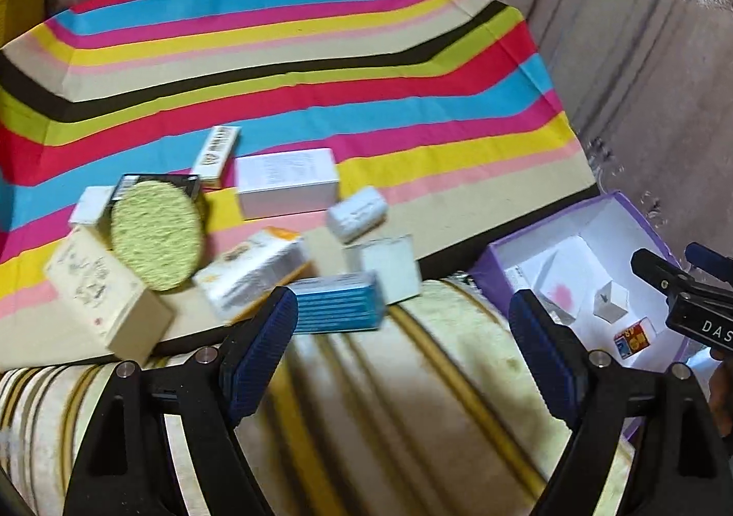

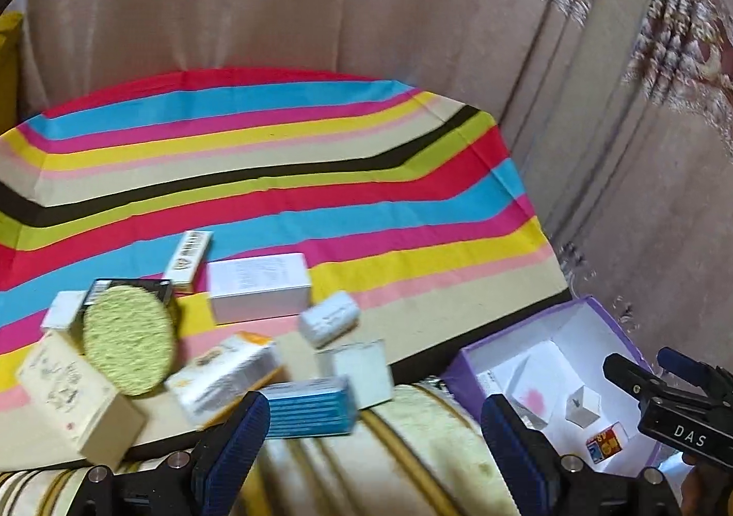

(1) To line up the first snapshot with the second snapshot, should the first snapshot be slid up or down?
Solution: down
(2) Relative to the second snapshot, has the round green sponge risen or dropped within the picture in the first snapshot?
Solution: risen
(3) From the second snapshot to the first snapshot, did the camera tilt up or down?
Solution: down
